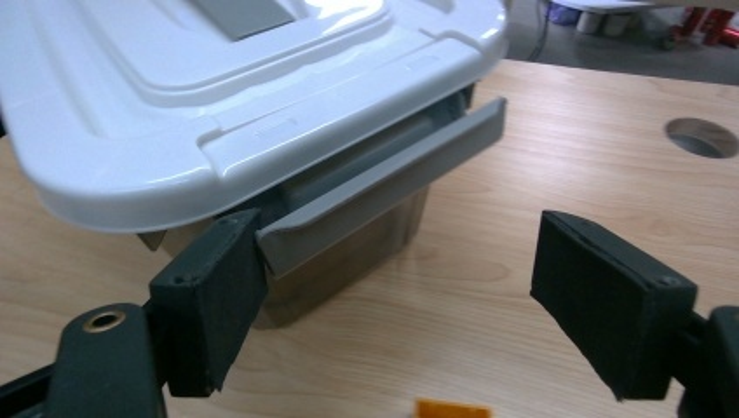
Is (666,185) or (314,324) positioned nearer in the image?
(314,324)

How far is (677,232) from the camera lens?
0.759ft

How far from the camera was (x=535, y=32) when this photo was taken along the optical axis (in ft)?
5.614

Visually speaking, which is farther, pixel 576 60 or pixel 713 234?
pixel 576 60

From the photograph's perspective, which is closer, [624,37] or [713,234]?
[713,234]

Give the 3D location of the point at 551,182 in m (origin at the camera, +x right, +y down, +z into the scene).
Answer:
(0.128, -0.019, 0.264)

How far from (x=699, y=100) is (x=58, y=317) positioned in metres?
0.492

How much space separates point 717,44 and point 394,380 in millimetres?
2338

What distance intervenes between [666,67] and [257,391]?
2065mm

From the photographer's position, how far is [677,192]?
0.253 m

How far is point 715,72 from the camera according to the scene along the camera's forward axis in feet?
5.135

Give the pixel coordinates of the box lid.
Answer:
(262, 86)

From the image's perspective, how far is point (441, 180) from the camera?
269 millimetres

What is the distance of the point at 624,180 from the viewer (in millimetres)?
262

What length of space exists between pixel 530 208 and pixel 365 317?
0.132m

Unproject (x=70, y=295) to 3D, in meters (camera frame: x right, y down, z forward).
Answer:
(-0.173, 0.050, 0.219)

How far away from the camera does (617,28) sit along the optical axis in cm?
178.2

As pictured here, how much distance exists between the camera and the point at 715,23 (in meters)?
1.692
